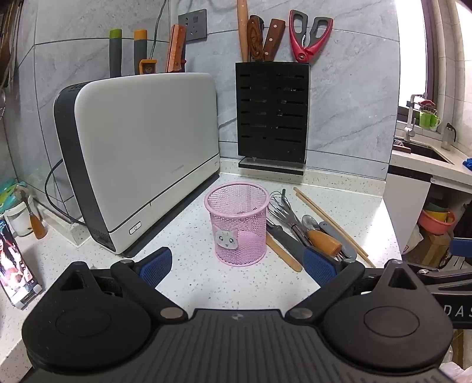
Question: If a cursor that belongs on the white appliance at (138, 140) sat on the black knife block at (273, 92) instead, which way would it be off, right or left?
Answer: Right.

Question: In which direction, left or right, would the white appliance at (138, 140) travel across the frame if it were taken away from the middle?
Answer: Left.

